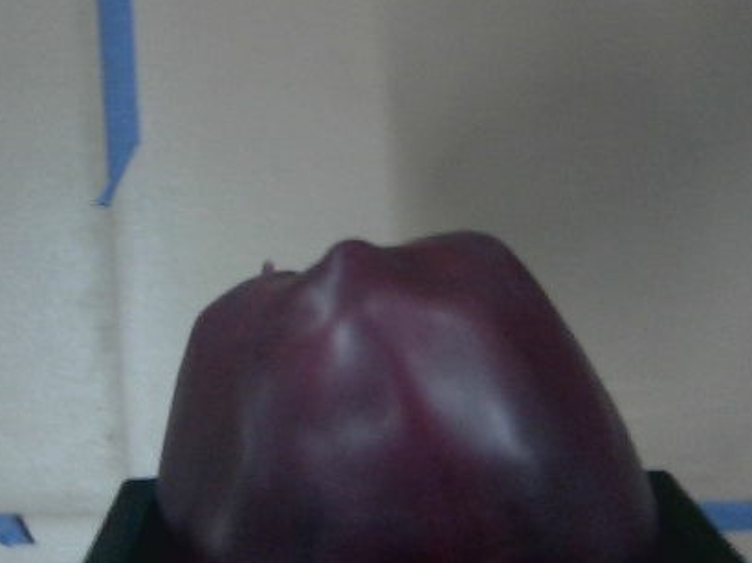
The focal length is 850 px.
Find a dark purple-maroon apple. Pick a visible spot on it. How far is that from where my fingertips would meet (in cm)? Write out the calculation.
Where the fingertips would meet: at (391, 503), depth ≈ 16.0 cm
Dark purple-maroon apple: at (408, 444), depth ≈ 15.6 cm
Ahead = object depth - fingertip depth = 15.6 - 16.0 = -0.4 cm
Right of the fingertips ≈ 0.3 cm
Down from the fingertips ≈ -1.2 cm
Total distance = sqrt(ahead^2 + right^2 + down^2) = sqrt((-0.4)^2 + 0.3^2 + (-1.2)^2) = 1.3 cm
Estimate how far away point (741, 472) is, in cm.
24.6
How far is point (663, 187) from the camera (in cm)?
23.6
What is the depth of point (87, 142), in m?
0.24
